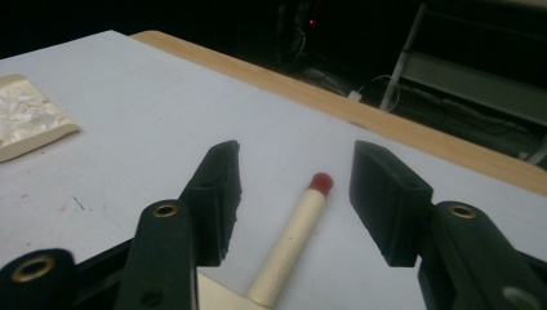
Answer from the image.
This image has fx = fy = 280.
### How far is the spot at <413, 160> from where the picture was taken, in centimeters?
33.9 cm

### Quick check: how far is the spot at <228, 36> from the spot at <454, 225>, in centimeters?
158.4 cm

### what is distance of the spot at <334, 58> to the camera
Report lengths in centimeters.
190.4 cm

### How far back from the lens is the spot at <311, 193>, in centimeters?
25.9 cm

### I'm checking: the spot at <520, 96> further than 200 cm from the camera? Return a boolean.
false

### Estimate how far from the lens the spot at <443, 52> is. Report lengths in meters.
1.403 m

